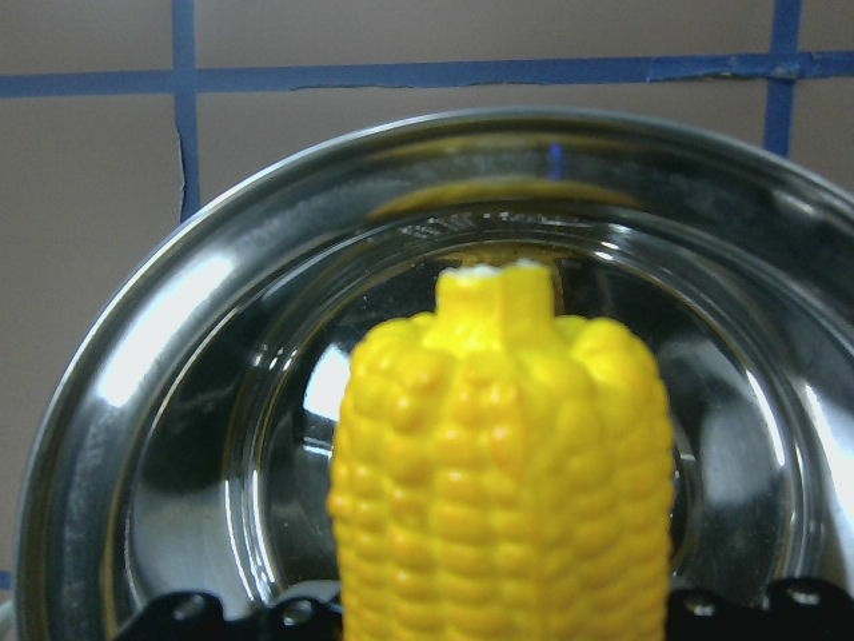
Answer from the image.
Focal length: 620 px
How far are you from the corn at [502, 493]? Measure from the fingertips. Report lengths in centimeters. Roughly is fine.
About 7cm from the corn at [502, 493].
